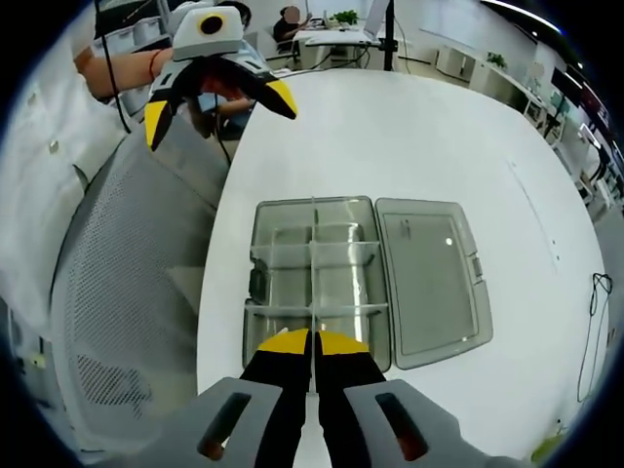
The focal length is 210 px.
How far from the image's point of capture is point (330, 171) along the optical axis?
10.94 inches

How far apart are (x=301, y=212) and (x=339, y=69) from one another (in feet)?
2.063

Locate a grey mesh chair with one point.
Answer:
(127, 292)

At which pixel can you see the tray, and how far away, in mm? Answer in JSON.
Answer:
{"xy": [283, 277], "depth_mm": 211}

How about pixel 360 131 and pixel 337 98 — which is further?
pixel 337 98

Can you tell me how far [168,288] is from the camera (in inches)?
7.94

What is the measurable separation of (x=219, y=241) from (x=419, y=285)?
0.230m

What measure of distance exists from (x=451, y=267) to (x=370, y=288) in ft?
0.297

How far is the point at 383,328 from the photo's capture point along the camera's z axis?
0.153 metres

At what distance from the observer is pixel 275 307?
159 mm

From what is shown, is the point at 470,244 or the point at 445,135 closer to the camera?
the point at 470,244

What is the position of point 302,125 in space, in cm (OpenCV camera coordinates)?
(-1.8, -21.1, 34.3)

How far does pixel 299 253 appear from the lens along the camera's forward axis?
0.185 meters

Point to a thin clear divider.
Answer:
(312, 292)

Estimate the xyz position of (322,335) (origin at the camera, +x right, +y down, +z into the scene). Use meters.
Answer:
(0.005, 0.053, 0.103)

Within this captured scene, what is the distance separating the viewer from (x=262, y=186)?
276 mm

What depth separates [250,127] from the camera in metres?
0.362

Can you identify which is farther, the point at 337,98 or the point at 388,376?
the point at 337,98

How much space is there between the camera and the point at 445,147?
0.963 feet

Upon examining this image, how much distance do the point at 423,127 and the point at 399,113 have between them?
0.063 meters
